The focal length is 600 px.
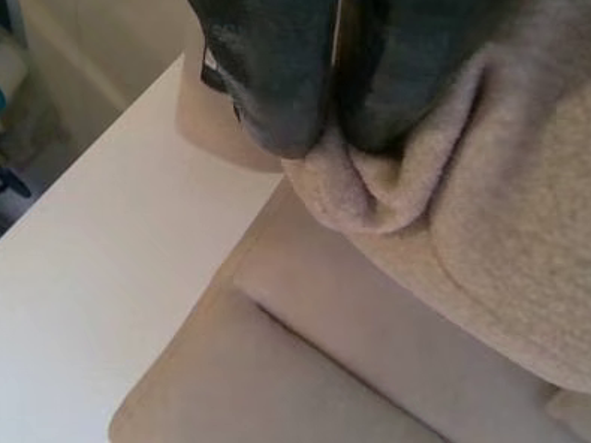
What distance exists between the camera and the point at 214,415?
0.61 meters

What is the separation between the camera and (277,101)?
7.2 cm

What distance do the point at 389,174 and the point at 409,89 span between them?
2.1cm

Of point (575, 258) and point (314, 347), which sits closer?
point (575, 258)

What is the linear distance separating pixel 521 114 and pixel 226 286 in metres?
0.60

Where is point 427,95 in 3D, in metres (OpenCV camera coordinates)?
(0.016, -0.015, 0.073)

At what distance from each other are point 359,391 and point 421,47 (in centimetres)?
62.4

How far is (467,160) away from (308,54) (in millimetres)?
35

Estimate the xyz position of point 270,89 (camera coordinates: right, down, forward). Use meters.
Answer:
(-0.003, -0.015, 0.069)

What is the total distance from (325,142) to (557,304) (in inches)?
1.73

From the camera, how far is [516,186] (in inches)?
3.53

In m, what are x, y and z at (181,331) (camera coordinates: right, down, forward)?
(-0.122, 0.117, 0.646)

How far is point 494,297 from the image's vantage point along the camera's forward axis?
0.319 feet

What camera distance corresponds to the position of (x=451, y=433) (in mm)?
678

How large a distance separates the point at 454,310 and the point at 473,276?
1.1cm

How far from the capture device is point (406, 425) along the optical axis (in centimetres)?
65.8

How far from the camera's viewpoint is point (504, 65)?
0.08 metres

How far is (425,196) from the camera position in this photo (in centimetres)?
9.1

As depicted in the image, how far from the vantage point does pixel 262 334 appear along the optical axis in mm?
645
